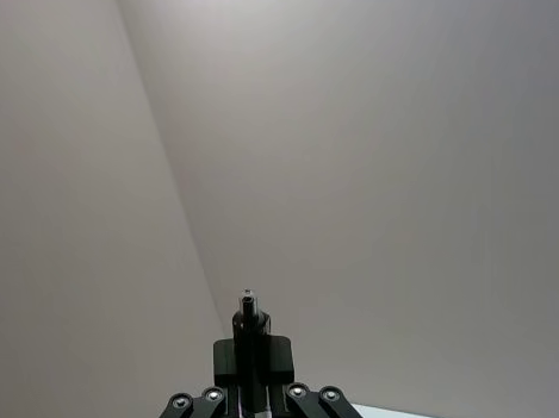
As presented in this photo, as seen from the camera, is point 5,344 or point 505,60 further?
point 5,344

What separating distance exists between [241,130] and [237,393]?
658 mm

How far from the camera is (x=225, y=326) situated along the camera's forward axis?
3.189 ft

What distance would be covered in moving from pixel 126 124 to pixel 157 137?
70mm

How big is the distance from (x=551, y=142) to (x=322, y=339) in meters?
0.463

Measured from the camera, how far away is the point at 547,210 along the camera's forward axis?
1.585 feet

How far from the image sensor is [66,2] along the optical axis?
2.565ft

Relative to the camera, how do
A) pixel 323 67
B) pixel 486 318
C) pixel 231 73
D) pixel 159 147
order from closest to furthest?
1. pixel 486 318
2. pixel 323 67
3. pixel 231 73
4. pixel 159 147

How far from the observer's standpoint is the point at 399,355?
0.670 meters

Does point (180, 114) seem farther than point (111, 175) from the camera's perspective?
Yes

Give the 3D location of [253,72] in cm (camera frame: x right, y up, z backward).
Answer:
(-4.1, 21.1, -72.3)

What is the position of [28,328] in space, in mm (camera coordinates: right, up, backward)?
(-391, -186, -696)

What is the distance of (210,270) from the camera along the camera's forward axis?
981 millimetres

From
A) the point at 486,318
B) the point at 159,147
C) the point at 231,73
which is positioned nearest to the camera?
the point at 486,318

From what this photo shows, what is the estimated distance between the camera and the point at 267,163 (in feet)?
2.487

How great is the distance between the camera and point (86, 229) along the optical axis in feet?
2.569

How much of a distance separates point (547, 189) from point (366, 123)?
0.219 m

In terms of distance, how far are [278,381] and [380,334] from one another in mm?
564

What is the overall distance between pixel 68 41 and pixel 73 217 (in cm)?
30.5

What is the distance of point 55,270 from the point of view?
0.736 metres

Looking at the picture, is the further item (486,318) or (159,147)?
(159,147)

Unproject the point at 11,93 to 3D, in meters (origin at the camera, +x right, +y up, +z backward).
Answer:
(-0.424, 0.183, -0.706)

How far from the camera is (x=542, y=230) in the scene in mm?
491
